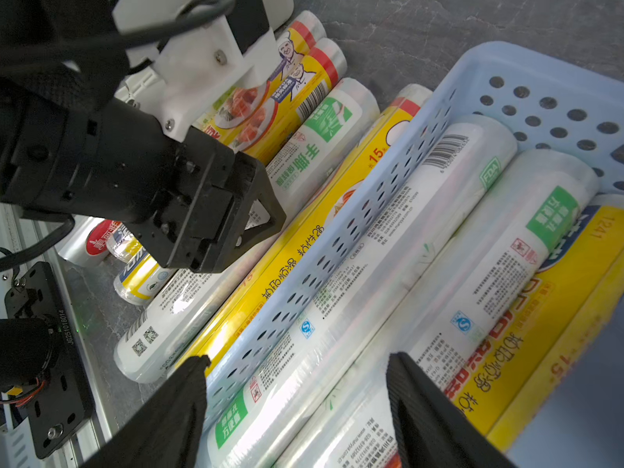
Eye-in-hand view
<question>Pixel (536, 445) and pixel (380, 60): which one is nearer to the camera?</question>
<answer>Pixel (536, 445)</answer>
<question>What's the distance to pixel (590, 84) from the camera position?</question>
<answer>Around 15.0 cm</answer>
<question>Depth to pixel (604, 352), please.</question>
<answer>Around 18.5 cm</answer>
